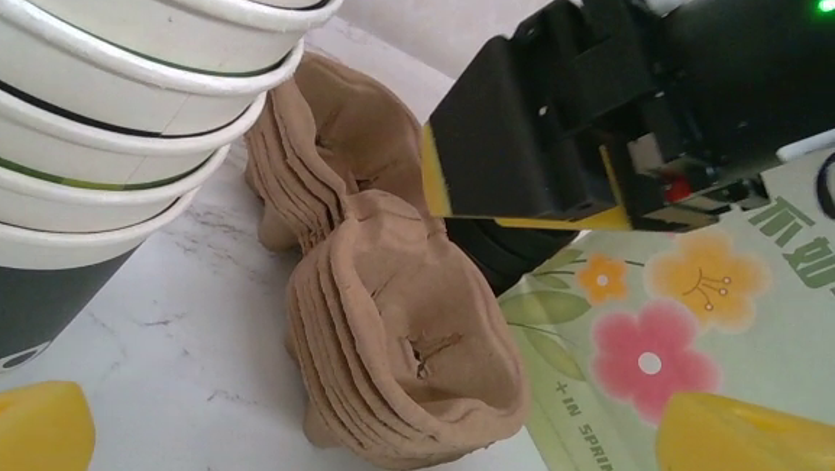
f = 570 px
How far is the flowered green paper bag @ (662,331) laterally from where the fingertips are? Use a full sentence. I need to move sideways to line up with the flowered green paper bag @ (662,331), and the move is 155 millimeters to the right.
What is the distance between the camera and the flowered green paper bag @ (662,331)? Use a full sentence. The camera sees the flowered green paper bag @ (662,331) at a depth of 307 millimeters.
